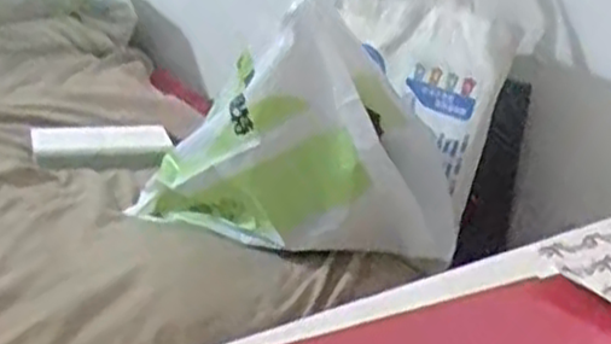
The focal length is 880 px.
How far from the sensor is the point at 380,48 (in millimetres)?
947

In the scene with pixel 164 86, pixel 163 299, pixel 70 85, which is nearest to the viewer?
pixel 163 299

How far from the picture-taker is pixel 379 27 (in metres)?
0.960

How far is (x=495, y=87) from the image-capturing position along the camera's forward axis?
88.5 centimetres

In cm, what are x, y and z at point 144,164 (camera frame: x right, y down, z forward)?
(-19.9, -0.9, 108.3)

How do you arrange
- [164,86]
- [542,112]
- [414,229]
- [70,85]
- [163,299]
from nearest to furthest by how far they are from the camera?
[163,299]
[414,229]
[542,112]
[70,85]
[164,86]

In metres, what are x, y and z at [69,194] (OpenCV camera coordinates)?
(-0.267, 0.026, 0.991)

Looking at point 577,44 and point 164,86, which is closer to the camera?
point 577,44

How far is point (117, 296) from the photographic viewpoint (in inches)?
29.69

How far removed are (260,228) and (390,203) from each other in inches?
5.23

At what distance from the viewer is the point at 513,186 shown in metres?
0.974

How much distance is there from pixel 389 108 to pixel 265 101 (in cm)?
17.4

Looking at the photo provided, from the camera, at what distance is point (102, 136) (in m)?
1.058

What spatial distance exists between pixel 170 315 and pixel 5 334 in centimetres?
13.2

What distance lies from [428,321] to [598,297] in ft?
0.383

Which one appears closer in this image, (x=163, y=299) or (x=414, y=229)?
(x=163, y=299)

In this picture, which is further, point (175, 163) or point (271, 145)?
point (175, 163)

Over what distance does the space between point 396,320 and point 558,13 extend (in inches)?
21.69

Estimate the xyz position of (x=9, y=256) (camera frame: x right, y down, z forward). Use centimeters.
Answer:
(-27.5, 7.8, 81.4)

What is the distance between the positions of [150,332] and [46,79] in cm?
67.5

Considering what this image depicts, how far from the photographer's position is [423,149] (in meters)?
0.907

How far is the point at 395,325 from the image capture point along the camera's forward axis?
517 millimetres

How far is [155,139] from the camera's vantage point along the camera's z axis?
1.090m
